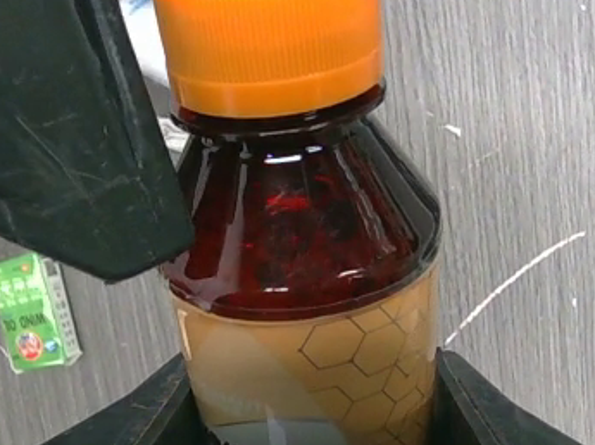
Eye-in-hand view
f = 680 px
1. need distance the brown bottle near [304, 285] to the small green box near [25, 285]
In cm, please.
29.1
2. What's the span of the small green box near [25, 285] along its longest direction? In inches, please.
2.2
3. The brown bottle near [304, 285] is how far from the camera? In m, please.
0.091
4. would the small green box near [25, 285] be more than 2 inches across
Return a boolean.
False
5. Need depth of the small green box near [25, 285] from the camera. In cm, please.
34.0
